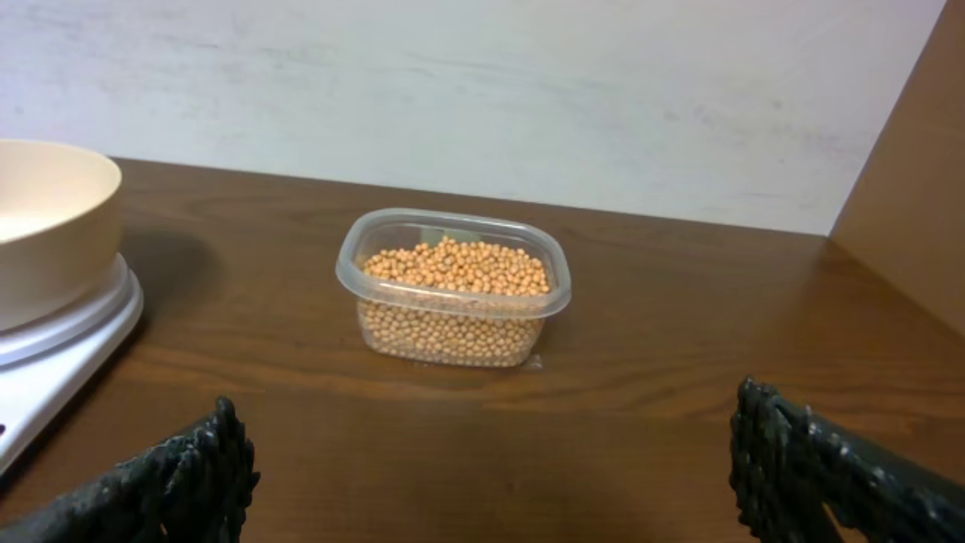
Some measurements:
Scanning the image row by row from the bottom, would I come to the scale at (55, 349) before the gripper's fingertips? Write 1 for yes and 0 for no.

0

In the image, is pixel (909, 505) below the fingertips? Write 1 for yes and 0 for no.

1

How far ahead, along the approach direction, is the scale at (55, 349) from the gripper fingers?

163 millimeters

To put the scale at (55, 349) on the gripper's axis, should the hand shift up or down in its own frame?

Down

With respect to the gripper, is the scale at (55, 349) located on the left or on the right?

Left

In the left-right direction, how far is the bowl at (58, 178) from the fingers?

Left 291 millimeters

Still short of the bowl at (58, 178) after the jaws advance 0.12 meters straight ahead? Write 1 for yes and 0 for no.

1

